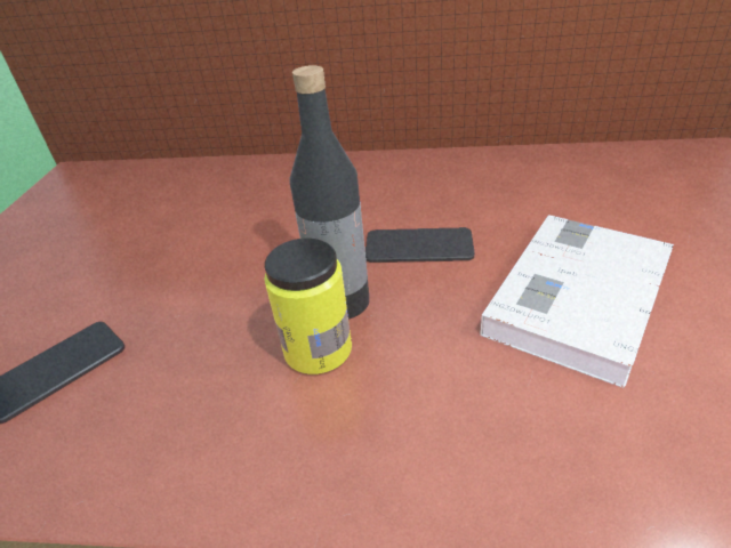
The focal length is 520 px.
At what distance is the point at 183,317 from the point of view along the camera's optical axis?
2.287 feet

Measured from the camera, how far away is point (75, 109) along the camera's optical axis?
1043 millimetres

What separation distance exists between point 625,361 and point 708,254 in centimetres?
29.1

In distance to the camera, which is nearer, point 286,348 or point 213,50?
point 286,348

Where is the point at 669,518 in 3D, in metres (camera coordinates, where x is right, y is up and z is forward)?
(0.259, -0.208, 0.446)

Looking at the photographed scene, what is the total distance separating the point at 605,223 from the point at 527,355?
1.017ft

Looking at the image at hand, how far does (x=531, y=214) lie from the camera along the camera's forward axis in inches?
32.41

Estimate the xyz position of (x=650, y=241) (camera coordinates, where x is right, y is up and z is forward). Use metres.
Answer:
(0.375, 0.043, 0.690)

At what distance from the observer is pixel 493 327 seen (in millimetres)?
611

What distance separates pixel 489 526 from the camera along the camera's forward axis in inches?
17.81

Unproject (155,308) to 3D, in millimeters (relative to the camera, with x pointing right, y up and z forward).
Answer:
(-287, -48, 716)

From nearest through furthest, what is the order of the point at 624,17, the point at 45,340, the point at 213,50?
the point at 45,340 → the point at 624,17 → the point at 213,50

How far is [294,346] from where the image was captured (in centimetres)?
57.3

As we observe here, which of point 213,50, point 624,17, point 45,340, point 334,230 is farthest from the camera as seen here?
point 213,50

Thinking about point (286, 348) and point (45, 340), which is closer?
point (286, 348)

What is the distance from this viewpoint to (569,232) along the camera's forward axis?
72.0cm

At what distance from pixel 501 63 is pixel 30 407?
0.873 meters

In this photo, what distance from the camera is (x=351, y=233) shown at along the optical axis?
0.597 m

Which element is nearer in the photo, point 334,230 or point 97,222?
point 334,230

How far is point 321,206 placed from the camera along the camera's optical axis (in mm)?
562

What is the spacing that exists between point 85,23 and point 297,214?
0.668m

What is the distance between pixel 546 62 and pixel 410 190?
326 mm

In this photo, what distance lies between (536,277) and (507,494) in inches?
10.89
